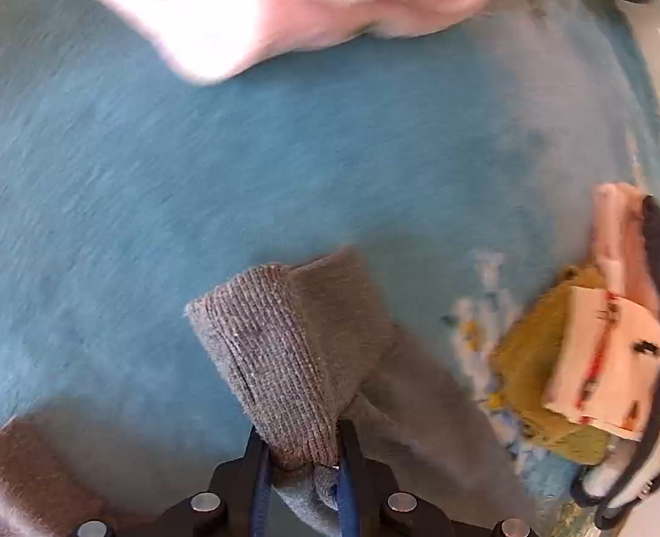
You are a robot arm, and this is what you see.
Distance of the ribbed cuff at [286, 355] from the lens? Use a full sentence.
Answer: From the look of it, the ribbed cuff at [286, 355] is 10.9cm from the camera.
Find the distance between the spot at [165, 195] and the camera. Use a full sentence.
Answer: The z-distance from the camera to the spot at [165, 195] is 14.5cm.
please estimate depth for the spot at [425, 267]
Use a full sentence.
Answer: In camera coordinates, the spot at [425, 267] has a depth of 21.5cm.
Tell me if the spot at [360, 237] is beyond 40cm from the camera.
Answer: Nope.
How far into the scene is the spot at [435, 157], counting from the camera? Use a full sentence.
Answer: The distance from the camera to the spot at [435, 157] is 22.2cm.
